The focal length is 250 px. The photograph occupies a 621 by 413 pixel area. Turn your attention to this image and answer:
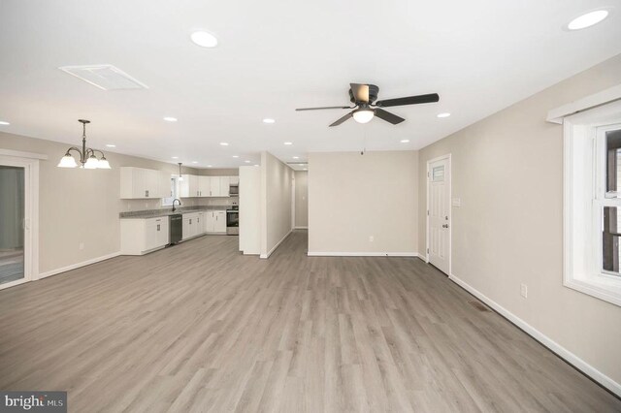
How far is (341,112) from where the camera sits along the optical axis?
3197mm

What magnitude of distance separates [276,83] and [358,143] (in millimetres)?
3184

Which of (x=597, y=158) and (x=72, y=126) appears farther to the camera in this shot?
(x=72, y=126)

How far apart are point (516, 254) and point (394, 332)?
5.51 ft

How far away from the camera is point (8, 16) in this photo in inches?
58.9

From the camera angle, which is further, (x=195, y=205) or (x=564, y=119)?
(x=195, y=205)

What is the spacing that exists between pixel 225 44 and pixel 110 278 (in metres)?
4.71

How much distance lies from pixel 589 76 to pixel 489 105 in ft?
2.98

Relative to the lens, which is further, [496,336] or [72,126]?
[72,126]

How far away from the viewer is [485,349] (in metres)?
2.42

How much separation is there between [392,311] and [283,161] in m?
5.80

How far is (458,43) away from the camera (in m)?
1.76

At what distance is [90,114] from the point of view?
3.25 meters

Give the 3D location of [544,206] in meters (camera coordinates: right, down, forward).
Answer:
(2.36, 0.00, 2.52)

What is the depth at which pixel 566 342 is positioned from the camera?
7.48 ft

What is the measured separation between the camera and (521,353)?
237cm

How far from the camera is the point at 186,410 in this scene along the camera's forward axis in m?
1.72

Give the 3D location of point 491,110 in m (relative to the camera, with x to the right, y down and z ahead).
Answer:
(2.26, -1.21, 3.13)

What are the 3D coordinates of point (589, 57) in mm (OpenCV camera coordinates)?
(2168, -1157, 1950)

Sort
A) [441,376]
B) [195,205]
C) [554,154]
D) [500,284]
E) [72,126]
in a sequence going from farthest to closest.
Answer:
[195,205], [72,126], [500,284], [554,154], [441,376]

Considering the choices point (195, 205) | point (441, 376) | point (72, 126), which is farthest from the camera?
point (195, 205)

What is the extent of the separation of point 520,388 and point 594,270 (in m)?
1.24

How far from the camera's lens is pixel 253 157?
719 centimetres
